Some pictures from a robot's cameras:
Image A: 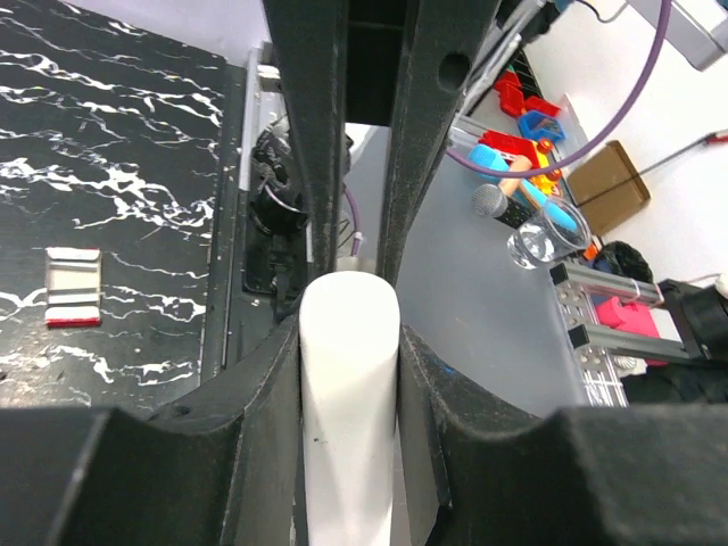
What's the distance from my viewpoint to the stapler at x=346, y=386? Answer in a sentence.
From the viewpoint of this photo, the stapler at x=346, y=386 is 122 millimetres away.

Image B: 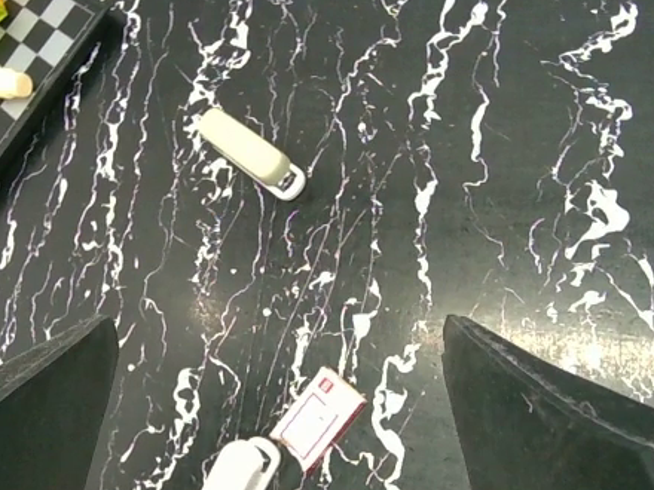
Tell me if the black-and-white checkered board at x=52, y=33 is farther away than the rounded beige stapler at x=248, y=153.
yes

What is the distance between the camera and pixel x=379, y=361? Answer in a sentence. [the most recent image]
The camera depth at pixel x=379, y=361 is 436 millimetres.

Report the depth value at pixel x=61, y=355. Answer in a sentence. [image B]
The z-distance from the camera to pixel x=61, y=355 is 110 millimetres.

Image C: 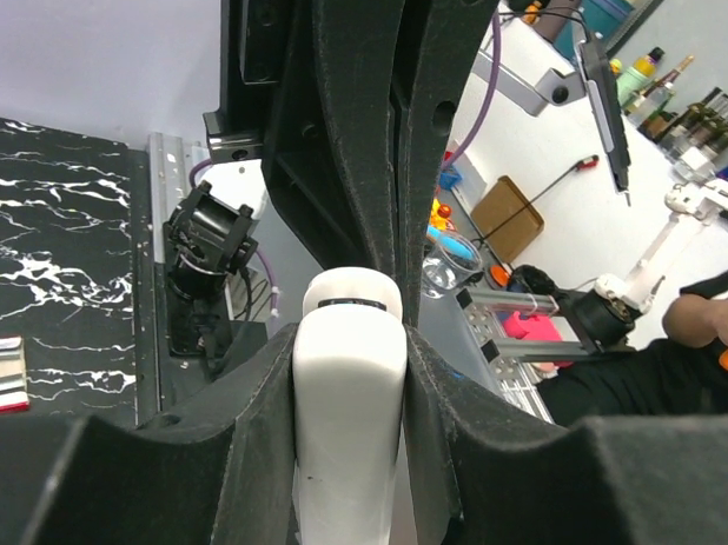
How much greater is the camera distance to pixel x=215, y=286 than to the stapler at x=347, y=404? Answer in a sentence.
Depth-wise, pixel x=215, y=286 exceeds the stapler at x=347, y=404 by 427 millimetres.

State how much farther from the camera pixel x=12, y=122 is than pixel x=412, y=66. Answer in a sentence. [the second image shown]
Pixel x=12, y=122 sits deeper in the scene than pixel x=412, y=66, by 110 millimetres.

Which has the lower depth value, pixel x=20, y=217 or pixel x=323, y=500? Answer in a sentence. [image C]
Of pixel x=323, y=500 and pixel x=20, y=217, the one nearer the lens is pixel x=323, y=500.

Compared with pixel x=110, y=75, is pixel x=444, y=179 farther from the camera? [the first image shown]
yes

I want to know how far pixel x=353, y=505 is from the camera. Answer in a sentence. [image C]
From the lens, pixel x=353, y=505 is about 131 millimetres away.

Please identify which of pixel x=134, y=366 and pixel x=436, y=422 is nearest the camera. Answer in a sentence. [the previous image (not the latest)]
For pixel x=134, y=366 versus pixel x=436, y=422, closer to the camera is pixel x=436, y=422.

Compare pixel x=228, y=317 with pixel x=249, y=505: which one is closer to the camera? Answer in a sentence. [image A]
Of pixel x=228, y=317 and pixel x=249, y=505, the camera is closer to pixel x=249, y=505.

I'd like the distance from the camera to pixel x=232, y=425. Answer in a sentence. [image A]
Pixel x=232, y=425 lies at roughly 62 millimetres from the camera.

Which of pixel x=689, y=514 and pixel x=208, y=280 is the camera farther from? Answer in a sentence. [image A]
Looking at pixel x=689, y=514 and pixel x=208, y=280, the one further back is pixel x=208, y=280.

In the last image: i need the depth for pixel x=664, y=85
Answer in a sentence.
The camera depth at pixel x=664, y=85 is 2324 millimetres.

